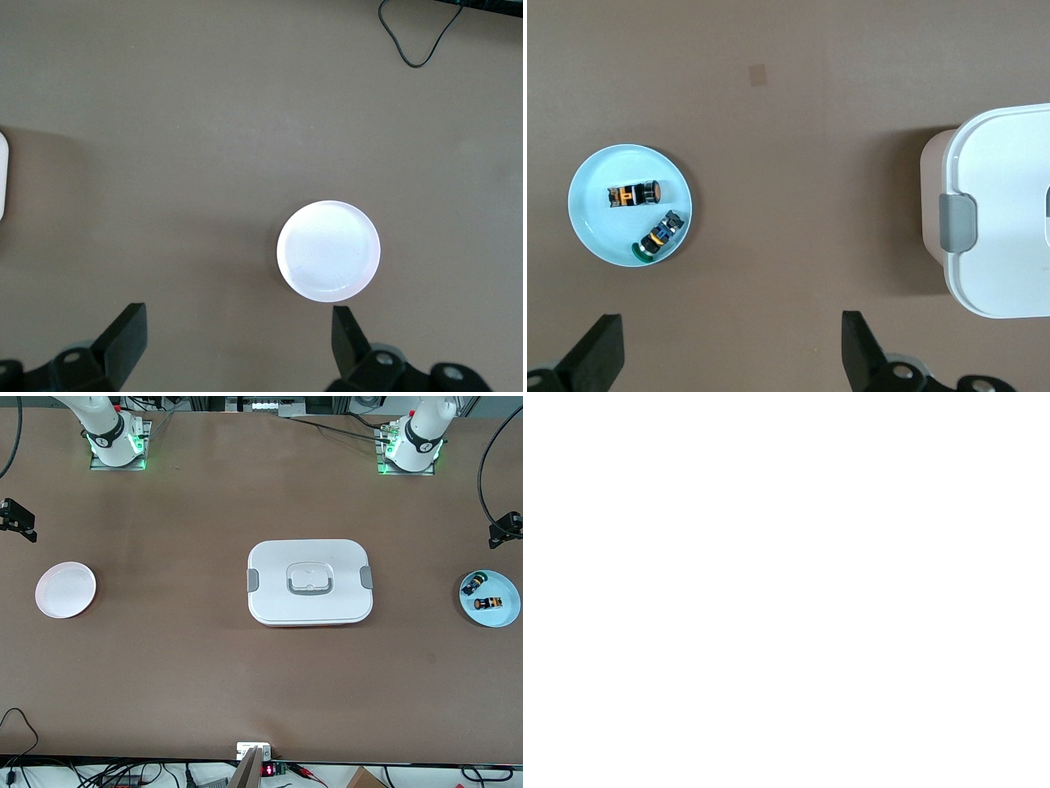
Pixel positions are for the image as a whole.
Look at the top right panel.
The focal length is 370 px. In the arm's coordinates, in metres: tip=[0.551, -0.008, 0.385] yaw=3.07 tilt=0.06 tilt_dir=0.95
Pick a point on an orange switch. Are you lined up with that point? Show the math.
Orange switch: pixel (633, 196)
Where the gripper would land: (759, 185)
Gap right in the image ≈ -0.177 m
Gap up in the image ≈ -0.007 m
Image right, in the arm's axes = (cos(yaw), sin(yaw)) = (cos(3.07), sin(3.07)) = (-0.997, 0.072)
Image up, in the arm's axes = (-sin(yaw), cos(yaw)) = (-0.072, -0.997)
Move = gap right × image right + gap up × image up = -0.177 × (-0.997, 0.072) + (-0.007) × (-0.072, -0.997) = (0.177, -0.006) m
Target = tip + move = (0.551, -0.008) + (0.177, -0.006) = (0.728, -0.014) m
Length of the move = √(0.177² + (-0.006)²) = 0.177 m
Lined up (within 0.02 m)? 0.177 ≥ 0.02, so no
